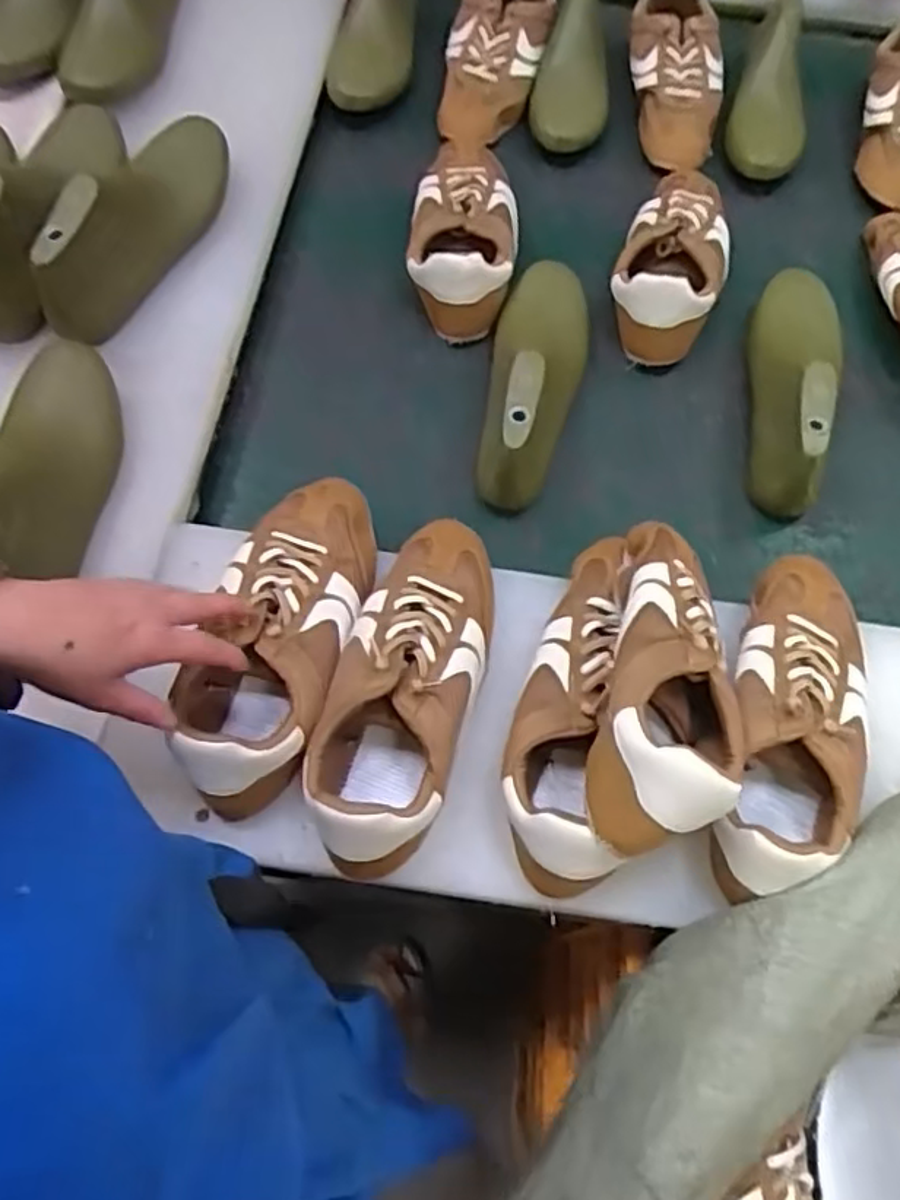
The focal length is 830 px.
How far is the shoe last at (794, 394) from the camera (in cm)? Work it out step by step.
Endpoints: (794, 267), (794, 518)
True size ≈ 22.4 cm
Size in pixels = 518 - 267 = 251 px
Distance from the camera = focal length × true size / size in pixels = 830 × 22.4 / 251 = 74.1 cm
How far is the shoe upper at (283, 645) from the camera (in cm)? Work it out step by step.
Endpoints: (339, 478), (206, 804)
True size ≈ 24.5 cm
Size in pixels = √((339 - 206)² + (804 - 478)²) = 352 px
Distance from the camera = focal length × true size / size in pixels = 830 × 24.5 / 352 = 57.8 cm
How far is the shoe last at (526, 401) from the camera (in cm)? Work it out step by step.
Endpoints: (555, 261), (513, 513)
True size ≈ 22.5 cm
Size in pixels = √((555 - 513)² + (513 - 261)²) = 255 px
Distance from the camera = focal length × true size / size in pixels = 830 × 22.5 / 255 = 73.2 cm
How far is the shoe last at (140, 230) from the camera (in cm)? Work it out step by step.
Endpoints: (216, 124), (45, 319)
True size ≈ 22.3 cm
Size in pixels = √((216 - 45)² + (319 - 124)²) = 259 px
Distance from the camera = focal length × true size / size in pixels = 830 × 22.3 / 259 = 71.5 cm
